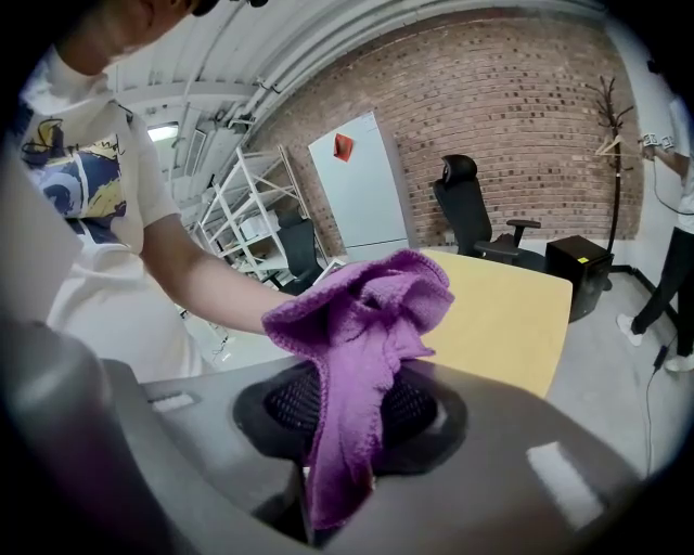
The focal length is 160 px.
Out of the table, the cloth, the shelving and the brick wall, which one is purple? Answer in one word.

Cloth

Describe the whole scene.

A purple cloth is held up close to the camera, above a grey surface with black parts, with a person in a white printed T-shirt on the left. Behind it are a yellow table top, black office chairs, white shelving and a tall pale cabinet or fridge against a brick wall. Another person is partly visible at the right edge.

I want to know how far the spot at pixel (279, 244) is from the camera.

5.3 ft.

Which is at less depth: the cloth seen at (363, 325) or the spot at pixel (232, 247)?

The cloth seen at (363, 325).

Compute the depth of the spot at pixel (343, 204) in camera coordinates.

3.6 ft.

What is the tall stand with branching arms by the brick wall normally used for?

It is normally used for hanging up coats, hats or bags.

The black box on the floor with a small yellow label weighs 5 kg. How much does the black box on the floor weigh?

5 kg

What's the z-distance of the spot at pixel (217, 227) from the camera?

10.5 ft.

